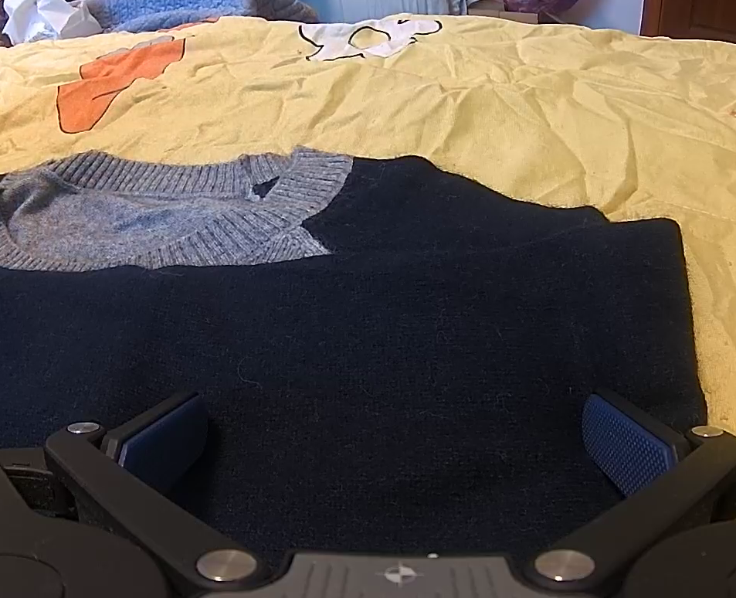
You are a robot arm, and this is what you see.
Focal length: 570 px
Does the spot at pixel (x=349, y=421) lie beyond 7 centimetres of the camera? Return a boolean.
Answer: True
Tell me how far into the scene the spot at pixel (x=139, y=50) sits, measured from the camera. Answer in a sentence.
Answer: The depth is 38.8 centimetres.
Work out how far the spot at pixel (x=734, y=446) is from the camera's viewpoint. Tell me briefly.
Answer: About 7.9 centimetres.
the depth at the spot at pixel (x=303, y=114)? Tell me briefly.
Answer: 28.5 centimetres from the camera.
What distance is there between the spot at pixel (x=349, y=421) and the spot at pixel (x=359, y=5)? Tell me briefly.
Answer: About 148.6 centimetres.
